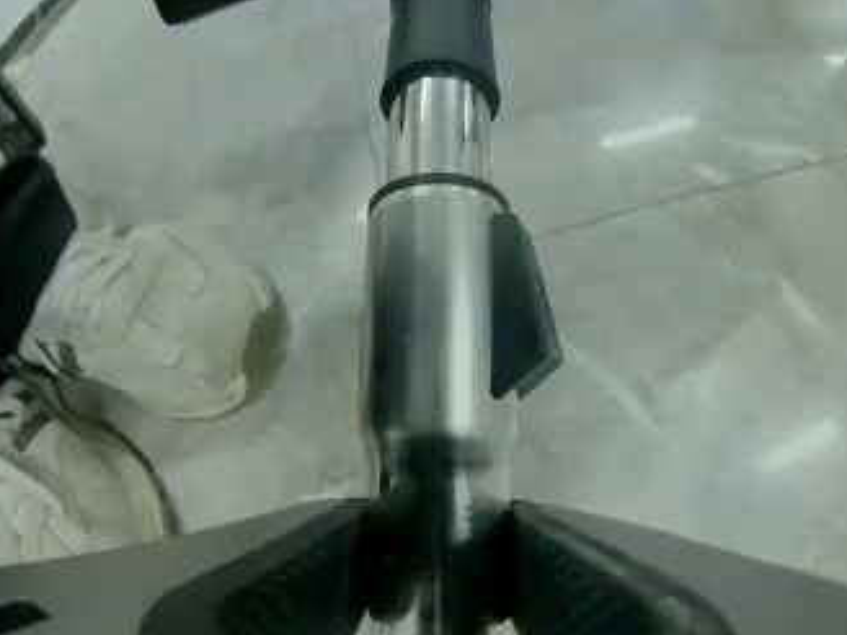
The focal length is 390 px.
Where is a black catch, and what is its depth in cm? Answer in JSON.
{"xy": [517, 303], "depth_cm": 10.6}
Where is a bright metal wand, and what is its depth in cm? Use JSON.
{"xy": [435, 243], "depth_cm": 10.5}
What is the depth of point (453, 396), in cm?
9.9
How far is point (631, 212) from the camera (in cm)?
22.8
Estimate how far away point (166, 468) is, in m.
0.223
